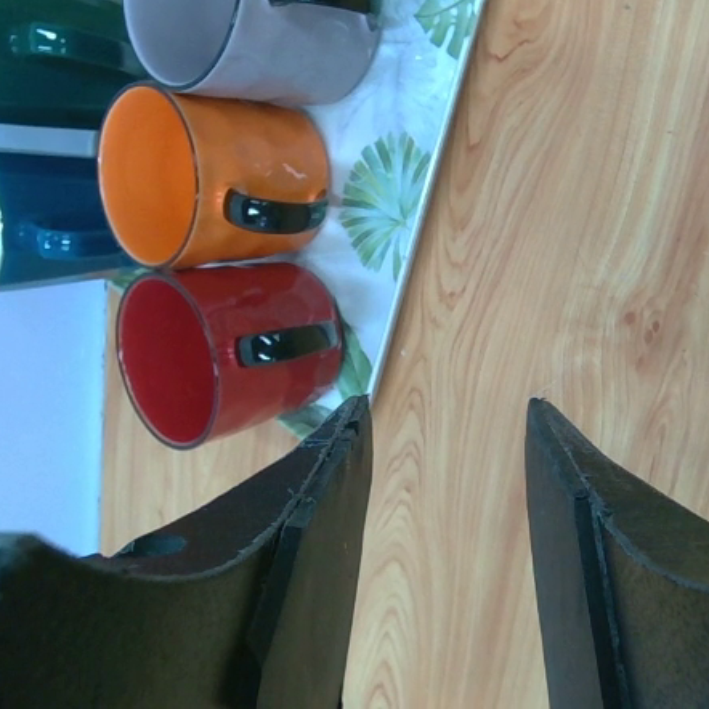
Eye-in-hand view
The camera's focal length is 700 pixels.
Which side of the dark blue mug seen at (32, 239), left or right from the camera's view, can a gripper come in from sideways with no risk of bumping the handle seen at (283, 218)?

left

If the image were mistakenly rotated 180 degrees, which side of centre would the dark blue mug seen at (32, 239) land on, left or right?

right

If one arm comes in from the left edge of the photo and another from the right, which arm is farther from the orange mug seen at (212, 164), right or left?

right

